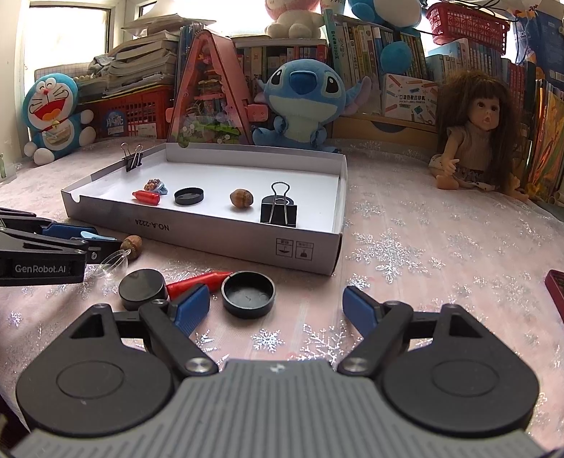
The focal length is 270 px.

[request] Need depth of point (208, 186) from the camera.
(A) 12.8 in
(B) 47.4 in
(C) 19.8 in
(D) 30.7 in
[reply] (A)
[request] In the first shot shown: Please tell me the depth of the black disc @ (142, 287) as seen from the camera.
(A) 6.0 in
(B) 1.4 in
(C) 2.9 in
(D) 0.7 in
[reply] (A)
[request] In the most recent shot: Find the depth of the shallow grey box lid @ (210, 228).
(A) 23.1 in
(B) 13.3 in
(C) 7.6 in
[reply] (C)
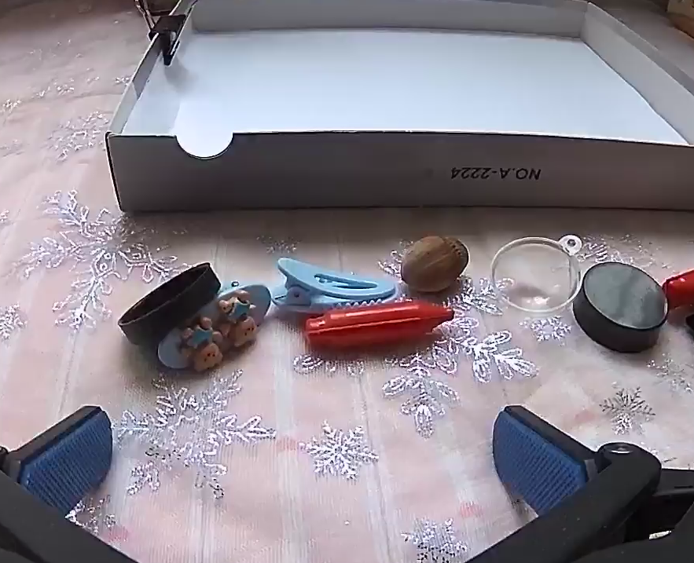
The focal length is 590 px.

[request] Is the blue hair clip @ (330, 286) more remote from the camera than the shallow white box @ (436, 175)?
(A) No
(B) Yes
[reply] (A)
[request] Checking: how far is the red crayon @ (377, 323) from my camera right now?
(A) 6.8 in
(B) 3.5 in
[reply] (A)
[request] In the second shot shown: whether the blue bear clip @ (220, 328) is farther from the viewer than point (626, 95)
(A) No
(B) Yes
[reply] (A)
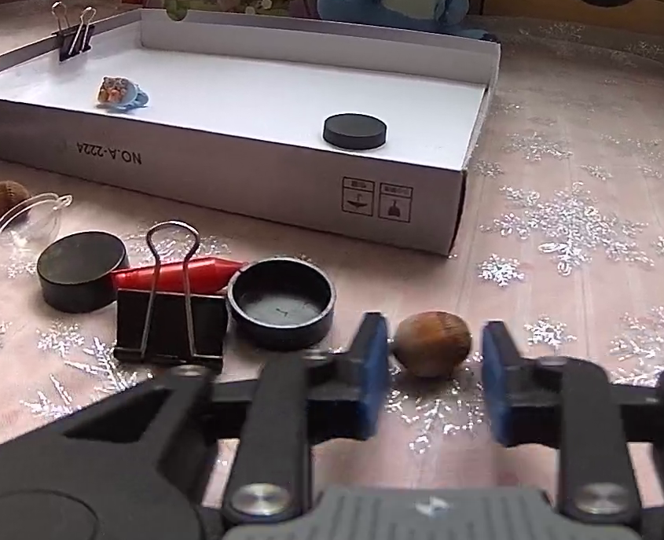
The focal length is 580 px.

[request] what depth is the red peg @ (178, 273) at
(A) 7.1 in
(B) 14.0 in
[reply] (A)
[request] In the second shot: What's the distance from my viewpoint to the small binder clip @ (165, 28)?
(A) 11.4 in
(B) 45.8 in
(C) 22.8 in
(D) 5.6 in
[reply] (A)
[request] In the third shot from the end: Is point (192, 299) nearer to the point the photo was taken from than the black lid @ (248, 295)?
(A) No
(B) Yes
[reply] (B)
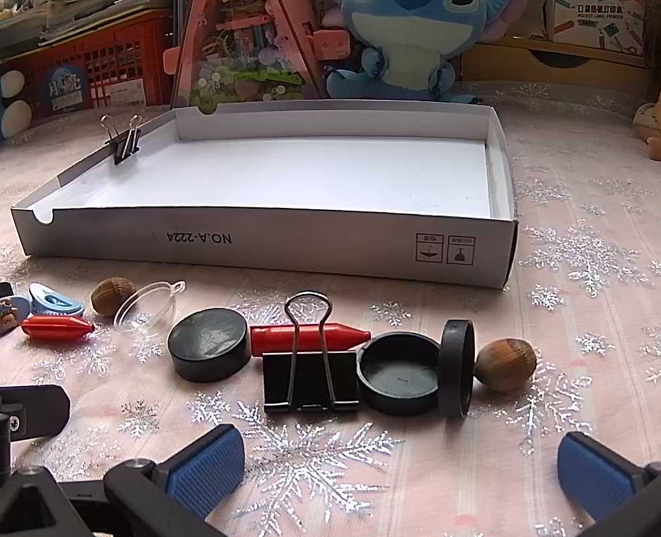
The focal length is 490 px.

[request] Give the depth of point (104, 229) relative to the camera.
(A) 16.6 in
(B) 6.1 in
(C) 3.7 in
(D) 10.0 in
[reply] (D)
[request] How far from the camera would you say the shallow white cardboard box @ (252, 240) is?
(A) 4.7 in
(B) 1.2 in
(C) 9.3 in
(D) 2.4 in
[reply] (C)
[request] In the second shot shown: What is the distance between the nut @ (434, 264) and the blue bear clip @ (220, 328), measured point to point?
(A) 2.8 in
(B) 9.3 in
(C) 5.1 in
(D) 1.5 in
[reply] (A)
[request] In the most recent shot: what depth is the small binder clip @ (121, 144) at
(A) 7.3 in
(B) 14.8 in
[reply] (B)
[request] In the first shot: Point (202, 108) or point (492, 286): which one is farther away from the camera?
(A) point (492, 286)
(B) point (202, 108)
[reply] (B)
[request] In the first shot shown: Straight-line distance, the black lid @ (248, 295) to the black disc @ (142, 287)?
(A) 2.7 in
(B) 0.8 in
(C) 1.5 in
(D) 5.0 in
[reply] (A)
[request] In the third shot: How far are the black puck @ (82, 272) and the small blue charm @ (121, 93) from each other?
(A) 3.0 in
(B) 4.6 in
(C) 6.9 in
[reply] (C)
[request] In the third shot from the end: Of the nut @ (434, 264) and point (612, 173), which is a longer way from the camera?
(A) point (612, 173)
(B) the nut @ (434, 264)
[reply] (A)
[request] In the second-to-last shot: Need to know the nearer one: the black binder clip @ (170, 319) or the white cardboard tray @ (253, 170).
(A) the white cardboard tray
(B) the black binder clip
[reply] (B)
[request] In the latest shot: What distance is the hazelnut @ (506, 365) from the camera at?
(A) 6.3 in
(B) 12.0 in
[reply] (A)
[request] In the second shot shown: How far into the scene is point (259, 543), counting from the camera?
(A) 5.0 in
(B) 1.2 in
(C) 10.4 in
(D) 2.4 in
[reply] (A)
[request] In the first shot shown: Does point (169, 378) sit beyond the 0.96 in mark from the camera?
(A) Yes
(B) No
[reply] (A)
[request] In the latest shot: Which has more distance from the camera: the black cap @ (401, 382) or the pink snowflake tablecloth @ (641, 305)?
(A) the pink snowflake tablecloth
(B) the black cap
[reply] (A)
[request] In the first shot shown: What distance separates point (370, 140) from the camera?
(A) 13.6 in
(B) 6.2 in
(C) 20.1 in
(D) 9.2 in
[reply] (C)
